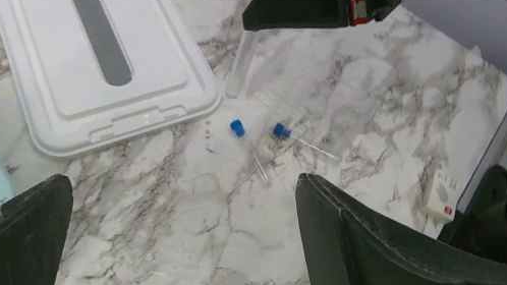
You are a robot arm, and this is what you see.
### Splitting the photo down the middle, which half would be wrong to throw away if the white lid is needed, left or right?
left

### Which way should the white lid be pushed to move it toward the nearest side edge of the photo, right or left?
left

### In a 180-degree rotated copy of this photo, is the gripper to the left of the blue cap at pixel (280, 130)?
no

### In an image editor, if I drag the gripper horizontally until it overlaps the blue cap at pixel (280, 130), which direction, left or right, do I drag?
right

